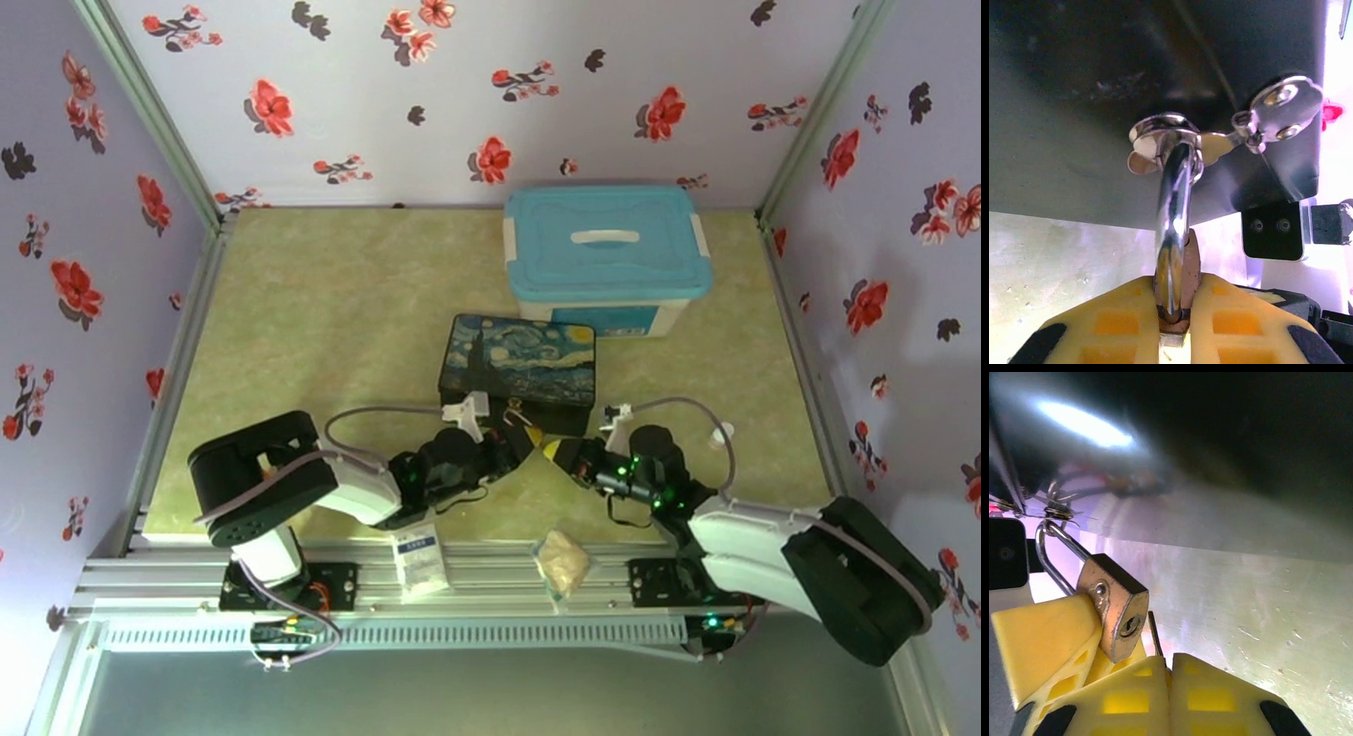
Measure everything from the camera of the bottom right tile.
**how far away is the padlock seen at (1111, 596) from the keyhole seen at (1129, 628)**
My estimate is 1.3 centimetres.

**Which one is more in the foreground, the padlock seen at (1111, 596) or the spot at (1119, 699)?**
That's the spot at (1119, 699).

**The keyhole seen at (1129, 628) — depth?**
10.0 centimetres or so.

